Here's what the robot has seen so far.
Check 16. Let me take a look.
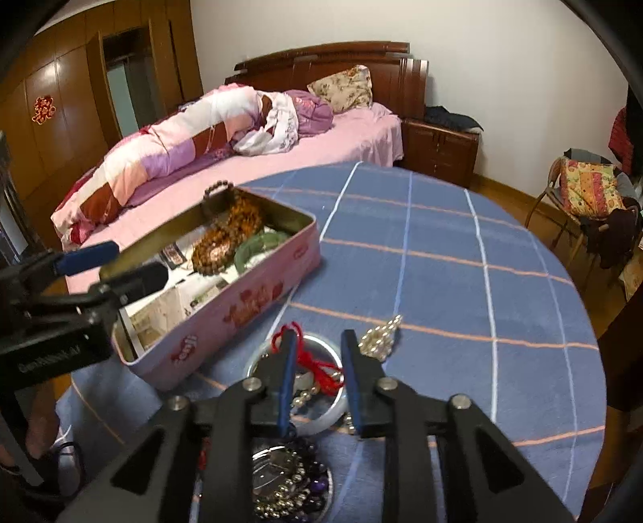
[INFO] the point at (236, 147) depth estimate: 933 millimeters
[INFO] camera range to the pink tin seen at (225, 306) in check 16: 169 millimeters
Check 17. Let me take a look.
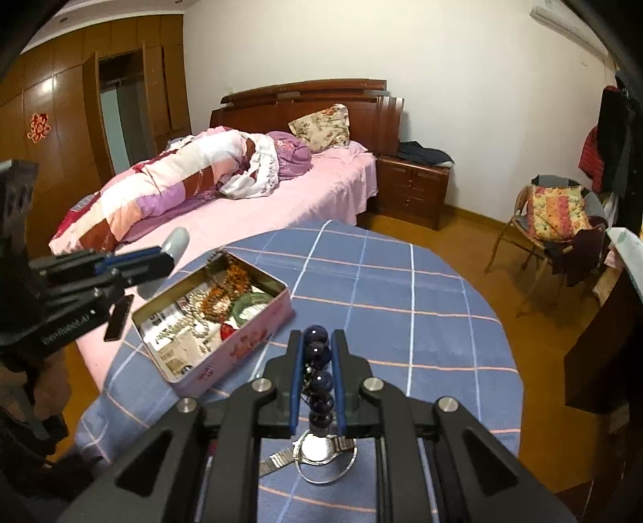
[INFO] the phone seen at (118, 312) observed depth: 532 millimeters
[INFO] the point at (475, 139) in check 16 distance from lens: 1117 millimeters
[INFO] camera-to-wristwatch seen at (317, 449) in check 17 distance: 202 millimeters
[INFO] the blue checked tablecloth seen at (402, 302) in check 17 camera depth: 351 millimeters
